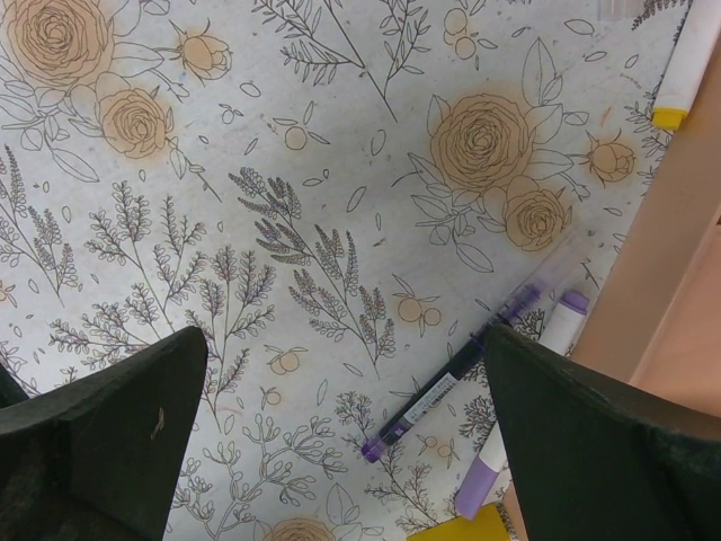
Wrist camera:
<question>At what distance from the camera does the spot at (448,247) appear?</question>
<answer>Depth: 8 inches.</answer>
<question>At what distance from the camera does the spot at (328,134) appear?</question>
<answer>Depth: 8 inches.</answer>
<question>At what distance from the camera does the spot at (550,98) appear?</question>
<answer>Depth: 8 inches.</answer>
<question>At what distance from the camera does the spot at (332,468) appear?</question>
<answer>Depth: 9 inches.</answer>
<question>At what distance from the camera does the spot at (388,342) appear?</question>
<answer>Depth: 9 inches.</answer>
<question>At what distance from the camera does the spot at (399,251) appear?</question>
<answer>Depth: 8 inches.</answer>
